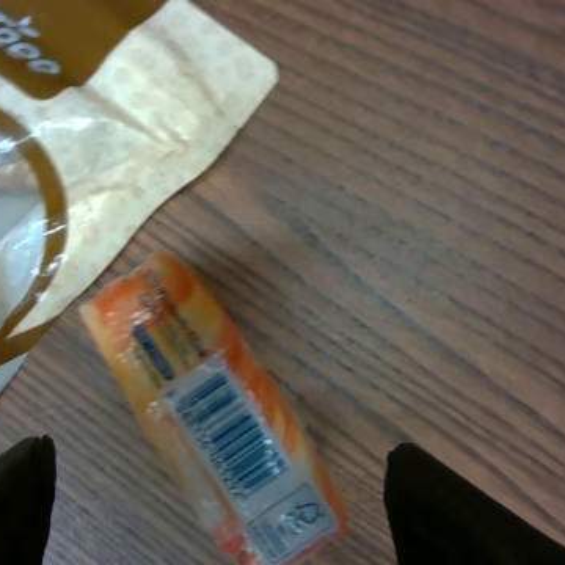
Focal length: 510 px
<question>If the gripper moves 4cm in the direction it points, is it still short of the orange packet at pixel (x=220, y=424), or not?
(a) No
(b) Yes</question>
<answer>a</answer>
